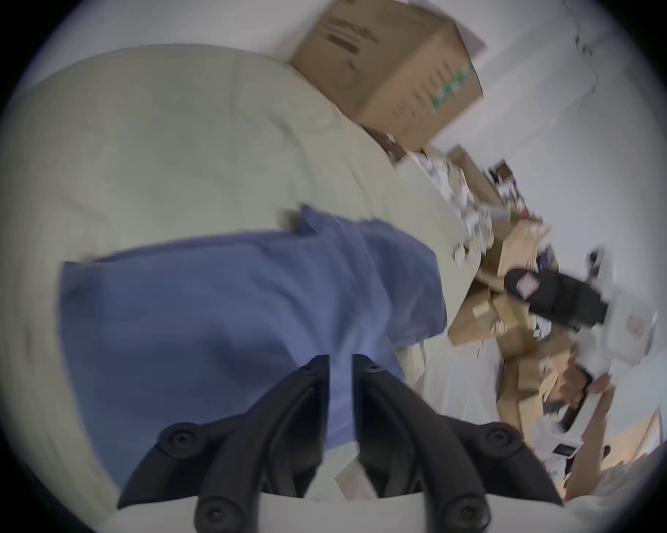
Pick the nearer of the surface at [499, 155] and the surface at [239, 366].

The surface at [239, 366]

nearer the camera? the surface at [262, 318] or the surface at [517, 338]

The surface at [262, 318]

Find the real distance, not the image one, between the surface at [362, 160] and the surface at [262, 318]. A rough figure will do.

42 centimetres

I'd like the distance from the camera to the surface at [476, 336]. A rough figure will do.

105 centimetres

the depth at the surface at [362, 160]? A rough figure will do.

43 centimetres

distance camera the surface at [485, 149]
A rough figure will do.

185 centimetres

